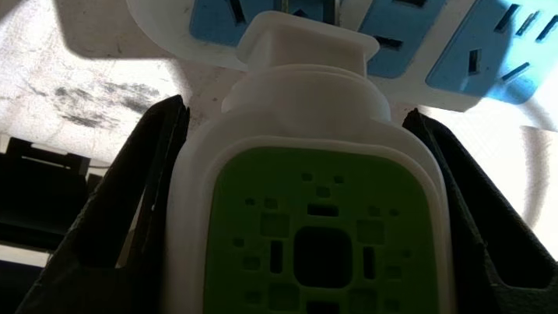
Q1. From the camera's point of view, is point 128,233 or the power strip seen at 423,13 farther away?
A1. power strip seen at 423,13

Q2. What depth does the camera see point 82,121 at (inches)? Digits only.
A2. 7.2

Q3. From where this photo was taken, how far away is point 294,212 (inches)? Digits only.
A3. 3.1

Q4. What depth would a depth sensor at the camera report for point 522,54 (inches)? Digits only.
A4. 5.5

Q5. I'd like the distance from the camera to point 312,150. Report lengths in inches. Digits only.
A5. 3.2

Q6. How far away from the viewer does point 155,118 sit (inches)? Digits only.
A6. 4.3

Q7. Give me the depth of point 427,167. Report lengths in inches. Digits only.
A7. 3.5

